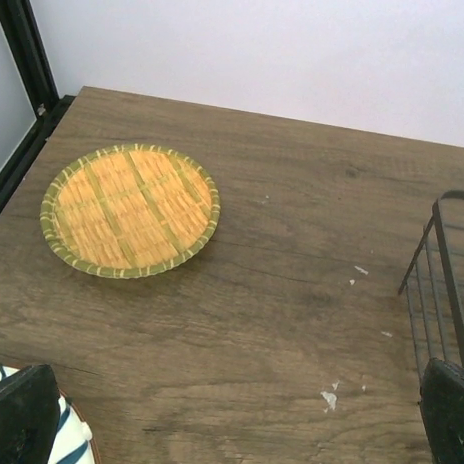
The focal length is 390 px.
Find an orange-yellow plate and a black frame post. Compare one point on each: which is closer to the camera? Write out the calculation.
Orange-yellow plate: at (130, 210), depth ~ 41.6 cm
Black frame post: at (23, 60), depth ~ 50.1 cm
Compare the depths: 41.6 < 50.1
Closer to the camera: orange-yellow plate
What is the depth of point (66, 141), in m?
0.480
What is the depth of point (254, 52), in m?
0.480
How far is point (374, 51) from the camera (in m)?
0.458
